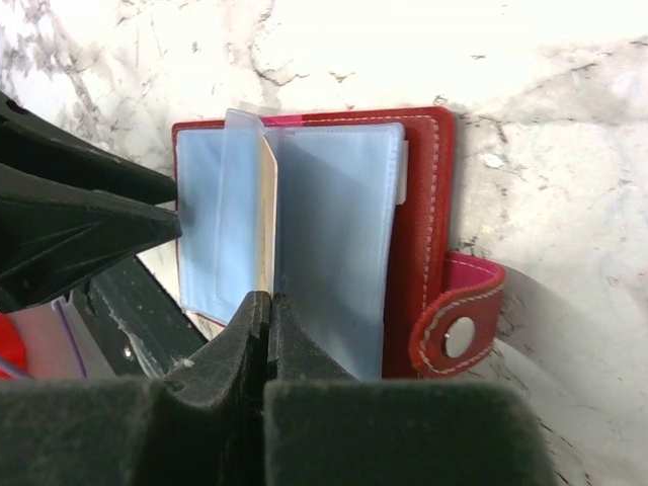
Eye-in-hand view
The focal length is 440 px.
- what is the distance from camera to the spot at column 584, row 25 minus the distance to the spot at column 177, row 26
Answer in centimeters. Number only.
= -11.4
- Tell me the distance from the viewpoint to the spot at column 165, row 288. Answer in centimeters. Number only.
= 27.4
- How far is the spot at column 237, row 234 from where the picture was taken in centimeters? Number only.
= 19.5
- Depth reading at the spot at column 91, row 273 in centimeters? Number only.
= 19.9
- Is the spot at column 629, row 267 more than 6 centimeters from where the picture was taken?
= Yes
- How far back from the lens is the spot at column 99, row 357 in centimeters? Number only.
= 38.8
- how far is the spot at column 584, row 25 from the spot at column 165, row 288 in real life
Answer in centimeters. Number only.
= 24.6
